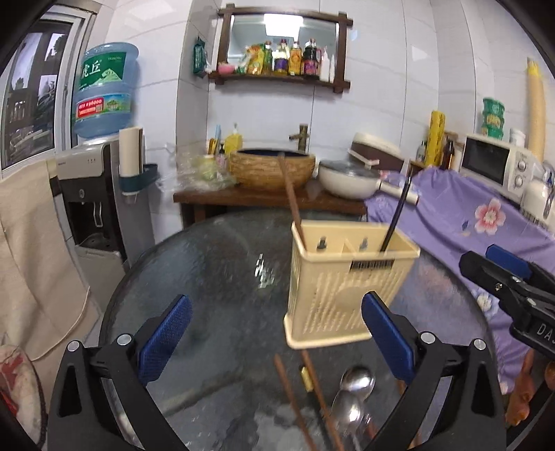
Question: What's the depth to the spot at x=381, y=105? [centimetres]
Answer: roughly 101.0 cm

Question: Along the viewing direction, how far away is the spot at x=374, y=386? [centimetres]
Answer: roughly 20.2 cm

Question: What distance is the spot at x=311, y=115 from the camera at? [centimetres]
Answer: roughly 106.2 cm

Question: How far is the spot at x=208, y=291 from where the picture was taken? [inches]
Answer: roughly 13.7 in

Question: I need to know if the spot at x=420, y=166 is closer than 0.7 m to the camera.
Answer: no

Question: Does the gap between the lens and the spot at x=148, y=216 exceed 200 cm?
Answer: no

